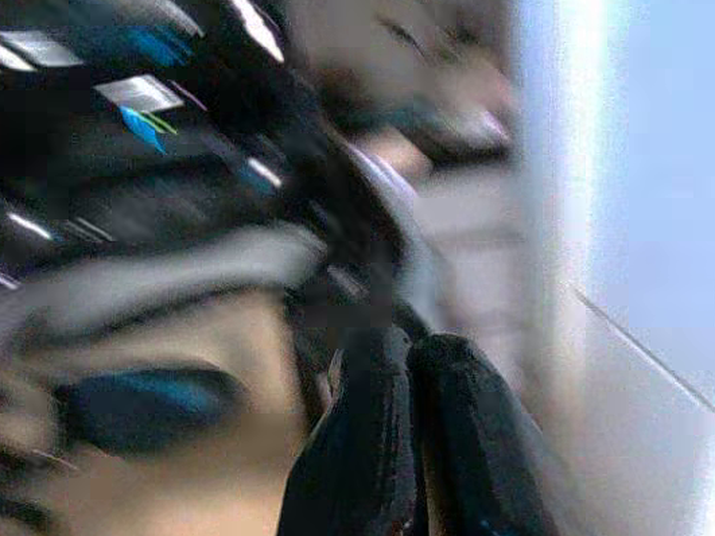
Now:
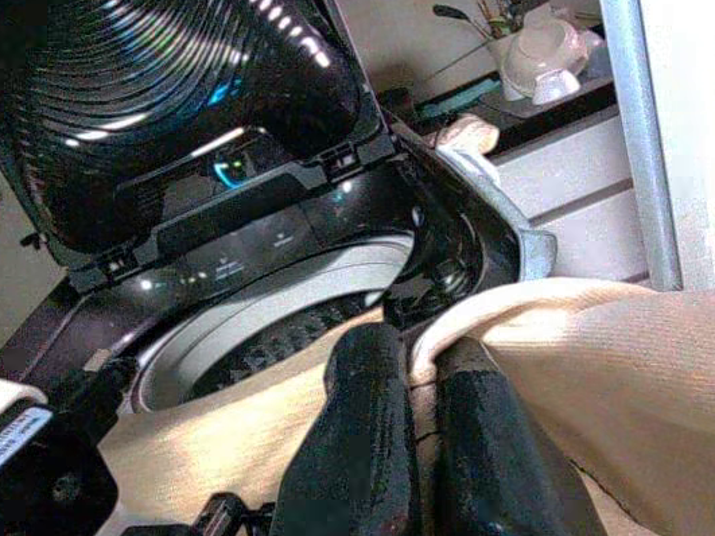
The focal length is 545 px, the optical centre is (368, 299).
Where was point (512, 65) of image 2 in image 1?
[444, 94]
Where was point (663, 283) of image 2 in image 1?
[525, 318]
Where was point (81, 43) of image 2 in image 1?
out of view
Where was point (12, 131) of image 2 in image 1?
out of view
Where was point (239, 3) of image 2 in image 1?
out of view
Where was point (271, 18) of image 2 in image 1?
out of view
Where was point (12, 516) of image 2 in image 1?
out of view
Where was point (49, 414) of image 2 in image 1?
out of view
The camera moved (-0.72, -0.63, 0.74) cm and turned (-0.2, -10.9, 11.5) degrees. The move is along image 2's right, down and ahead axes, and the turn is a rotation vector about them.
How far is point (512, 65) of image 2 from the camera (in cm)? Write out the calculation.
In image 1: (444, 94)
Lens distortion: small
Corrected for the turn = (444, 94) rotated by (0.2, 10.9, -11.5) degrees = (508, 62)
Disparity in x = 508 - 512 = -4 px, too small to triangulate
Estimated depth: about 95.2 cm
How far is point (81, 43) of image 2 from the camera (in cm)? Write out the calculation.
In image 1: out of view, so can't triangulate
Estimated depth: about 57.4 cm
